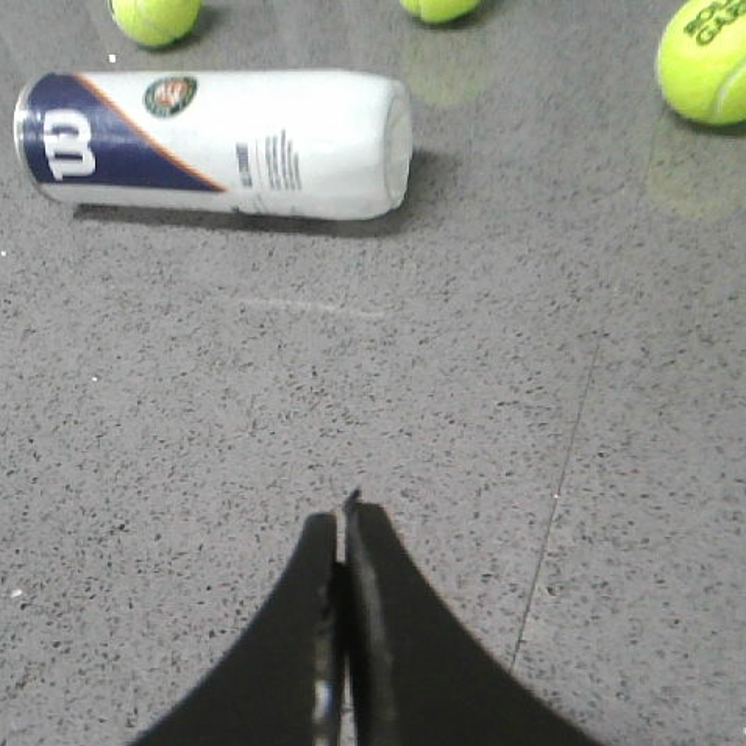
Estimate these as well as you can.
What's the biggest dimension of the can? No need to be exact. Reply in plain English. 0.20m or so.
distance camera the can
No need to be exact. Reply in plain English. The depth is 0.35m.
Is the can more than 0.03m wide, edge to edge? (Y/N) Y
